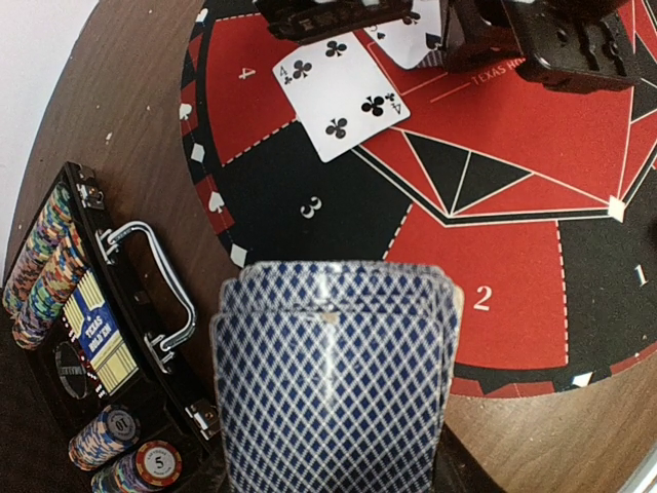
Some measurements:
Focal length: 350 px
(1) Of the point at (111,313) and the point at (602,95), which lies nearer to the camera? Use a full sentence.
Solution: Comparing how far the point at (111,313) and the point at (602,95) are from the camera, the nearer is the point at (602,95).
(2) Is the point at (52,402) or the point at (248,431) the nearer one? Use a full sentence.
Solution: The point at (52,402) and the point at (248,431) differ in depth, and the closer of them is the point at (248,431).
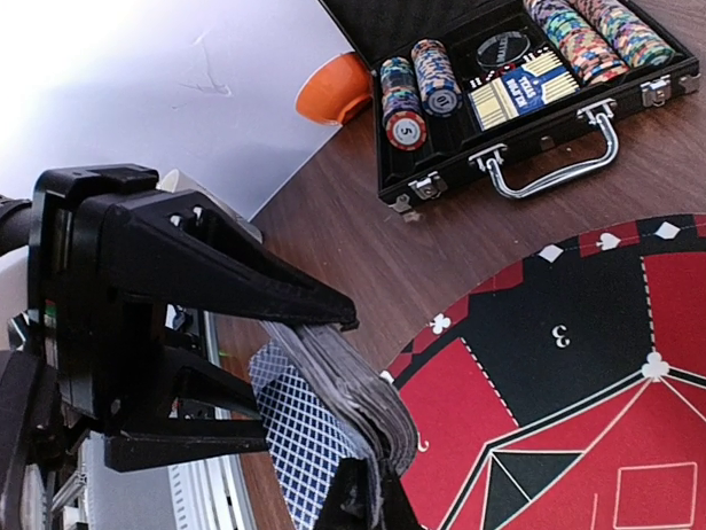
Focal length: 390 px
(3) Of the point at (306,484) and the point at (604,390), which lies nearer to the camera? Use a full sentence.
Solution: Comparing how far the point at (306,484) and the point at (604,390) are from the camera, the nearer is the point at (306,484).
(4) Is the point at (389,248) or the point at (370,110) the nearer one? Use a full sentence.
Solution: The point at (389,248) and the point at (370,110) differ in depth, and the closer of them is the point at (389,248).
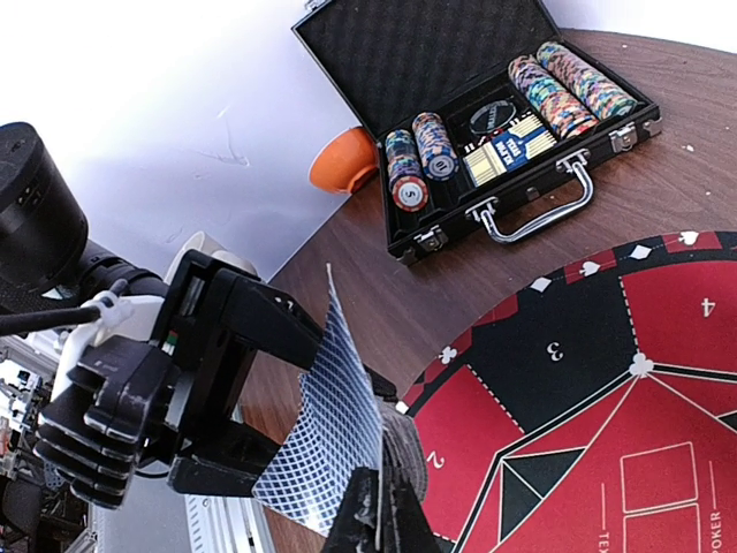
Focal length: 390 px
(5) Of the point at (399,61) and the point at (549,249), which lies nearer to the camera? Use a full sentence.
Solution: Comparing how far the point at (399,61) and the point at (549,249) are from the camera, the nearer is the point at (549,249).
(6) Is the point at (204,525) or the point at (46,183) the nearer one? Use a full sentence.
Solution: The point at (204,525) and the point at (46,183) differ in depth, and the closer of them is the point at (46,183).
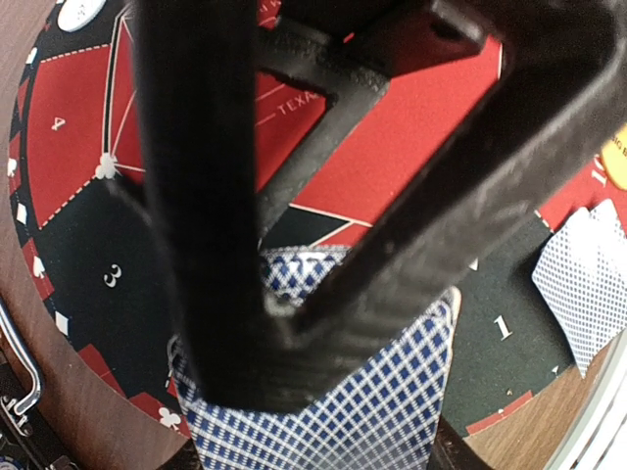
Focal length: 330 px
(7) Of the point at (134,187) and the point at (356,381), which lies nearer to the camera? Use a full sentence.
Solution: Comparing how far the point at (134,187) and the point at (356,381) are from the camera, the nearer is the point at (356,381).
(8) Is the point at (608,220) or the point at (117,423) the nearer one? Use a full sentence.
Solution: The point at (608,220) and the point at (117,423) differ in depth, and the closer of them is the point at (608,220).
